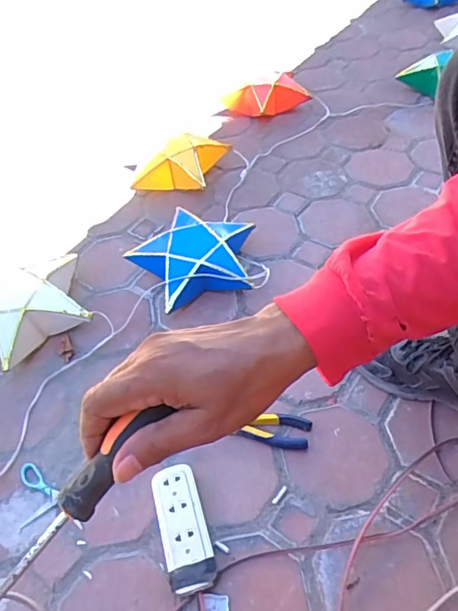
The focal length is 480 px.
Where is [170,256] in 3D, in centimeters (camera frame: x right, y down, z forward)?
(-10.7, -8.8, 86.8)

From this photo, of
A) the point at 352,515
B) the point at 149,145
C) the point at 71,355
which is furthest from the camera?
the point at 149,145

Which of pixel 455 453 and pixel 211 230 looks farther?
pixel 211 230

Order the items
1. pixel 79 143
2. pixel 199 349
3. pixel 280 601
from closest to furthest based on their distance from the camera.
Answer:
1. pixel 199 349
2. pixel 280 601
3. pixel 79 143

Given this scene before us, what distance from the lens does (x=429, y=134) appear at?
4.003 feet

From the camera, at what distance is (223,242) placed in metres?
0.891

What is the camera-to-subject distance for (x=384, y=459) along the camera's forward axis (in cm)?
68.6

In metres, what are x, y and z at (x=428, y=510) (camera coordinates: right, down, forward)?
(0.263, 0.270, 0.636)

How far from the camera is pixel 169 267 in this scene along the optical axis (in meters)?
0.869

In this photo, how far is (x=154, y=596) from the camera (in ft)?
1.976

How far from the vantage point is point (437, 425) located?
2.340ft

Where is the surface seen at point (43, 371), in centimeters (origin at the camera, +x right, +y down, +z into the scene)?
(-32.6, 11.6, 84.4)

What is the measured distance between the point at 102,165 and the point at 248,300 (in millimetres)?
658

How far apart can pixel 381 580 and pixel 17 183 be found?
1.116 meters

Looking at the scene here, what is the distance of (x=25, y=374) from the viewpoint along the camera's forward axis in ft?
2.789

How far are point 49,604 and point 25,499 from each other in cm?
15.4

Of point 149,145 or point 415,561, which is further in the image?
point 149,145

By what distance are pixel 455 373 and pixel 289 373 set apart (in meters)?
0.451

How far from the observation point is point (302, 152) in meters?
1.228

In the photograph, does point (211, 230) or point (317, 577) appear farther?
point (211, 230)

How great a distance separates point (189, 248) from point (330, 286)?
23.78 inches

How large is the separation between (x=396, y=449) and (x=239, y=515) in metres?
0.243

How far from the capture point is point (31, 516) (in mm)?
681
